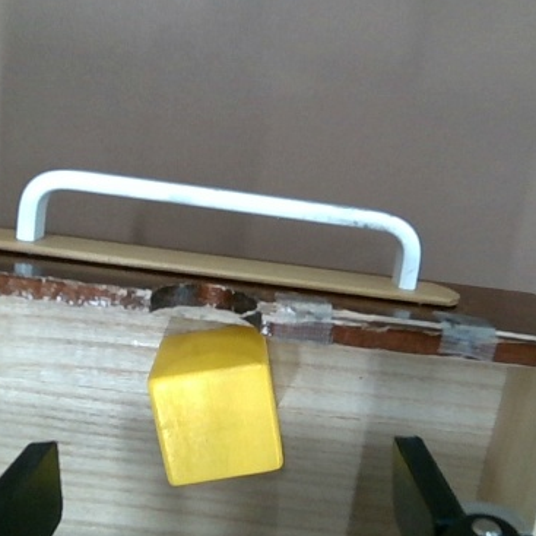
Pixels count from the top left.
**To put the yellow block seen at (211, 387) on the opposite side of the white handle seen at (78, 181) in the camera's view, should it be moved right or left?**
left

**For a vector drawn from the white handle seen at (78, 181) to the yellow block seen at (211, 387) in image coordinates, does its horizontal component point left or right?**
right

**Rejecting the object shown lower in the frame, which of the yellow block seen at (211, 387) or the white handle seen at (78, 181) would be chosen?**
the white handle

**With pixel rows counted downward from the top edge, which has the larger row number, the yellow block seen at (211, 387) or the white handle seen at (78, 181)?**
the yellow block

